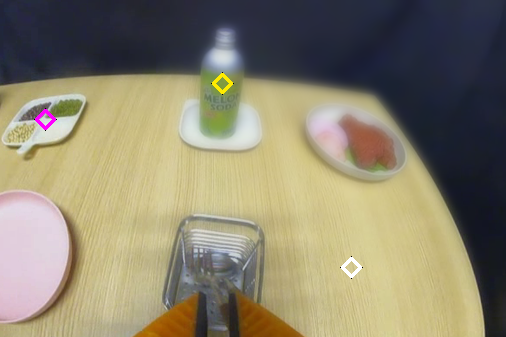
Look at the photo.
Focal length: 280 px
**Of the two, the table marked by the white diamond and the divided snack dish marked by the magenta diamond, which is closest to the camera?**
The table

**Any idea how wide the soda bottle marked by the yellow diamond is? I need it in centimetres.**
5.6 cm

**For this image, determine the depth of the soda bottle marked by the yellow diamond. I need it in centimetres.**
35.5 cm

